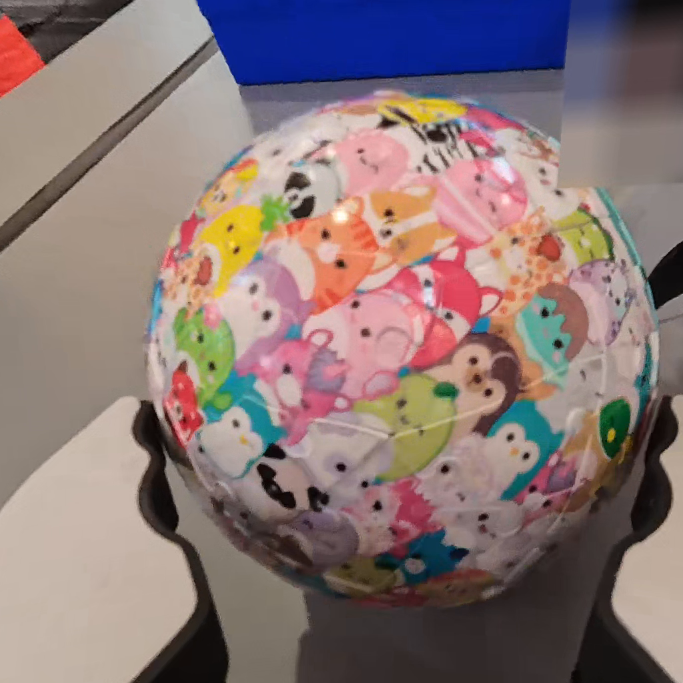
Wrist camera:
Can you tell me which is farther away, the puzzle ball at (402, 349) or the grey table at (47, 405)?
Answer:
the grey table
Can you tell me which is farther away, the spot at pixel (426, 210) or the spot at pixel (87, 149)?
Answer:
the spot at pixel (87, 149)
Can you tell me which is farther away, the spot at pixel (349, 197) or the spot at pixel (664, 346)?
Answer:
the spot at pixel (664, 346)
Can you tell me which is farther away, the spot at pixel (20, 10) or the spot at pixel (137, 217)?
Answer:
the spot at pixel (20, 10)
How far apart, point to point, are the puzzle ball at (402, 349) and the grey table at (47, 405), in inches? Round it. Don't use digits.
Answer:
ten inches
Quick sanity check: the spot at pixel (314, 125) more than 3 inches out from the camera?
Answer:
yes
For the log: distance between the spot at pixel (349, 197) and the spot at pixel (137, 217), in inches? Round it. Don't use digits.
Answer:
thirteen inches
